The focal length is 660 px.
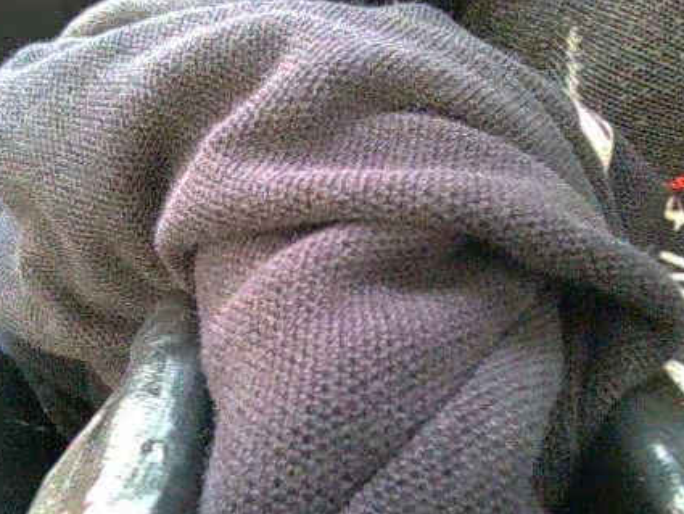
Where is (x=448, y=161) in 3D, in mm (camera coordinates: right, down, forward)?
(11, -9, 64)

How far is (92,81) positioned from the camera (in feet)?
0.275

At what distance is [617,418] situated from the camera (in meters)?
0.065

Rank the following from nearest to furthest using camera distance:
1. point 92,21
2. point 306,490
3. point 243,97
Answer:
point 306,490, point 243,97, point 92,21

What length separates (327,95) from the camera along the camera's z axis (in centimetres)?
6.7

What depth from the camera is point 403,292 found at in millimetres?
60

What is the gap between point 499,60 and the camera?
0.082 metres

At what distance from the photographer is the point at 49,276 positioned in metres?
0.100

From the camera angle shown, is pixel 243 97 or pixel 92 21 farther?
pixel 92 21

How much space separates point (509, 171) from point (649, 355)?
2.3 centimetres

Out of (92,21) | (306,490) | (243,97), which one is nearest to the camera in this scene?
(306,490)

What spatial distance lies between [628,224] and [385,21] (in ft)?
0.150

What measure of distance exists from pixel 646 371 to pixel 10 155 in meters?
0.086

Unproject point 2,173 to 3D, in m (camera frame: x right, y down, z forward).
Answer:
(-0.050, -0.012, 0.094)

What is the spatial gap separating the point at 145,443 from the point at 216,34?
0.046 meters

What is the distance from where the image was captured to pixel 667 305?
6.4 cm

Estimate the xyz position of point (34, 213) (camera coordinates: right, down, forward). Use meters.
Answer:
(-0.045, -0.006, 0.094)

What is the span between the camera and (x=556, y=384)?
0.062 m

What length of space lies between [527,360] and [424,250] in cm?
1.4

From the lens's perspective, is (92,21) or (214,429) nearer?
(214,429)

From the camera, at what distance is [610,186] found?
9.2 cm

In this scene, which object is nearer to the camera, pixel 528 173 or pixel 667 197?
pixel 528 173

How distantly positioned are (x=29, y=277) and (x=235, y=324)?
5.9cm
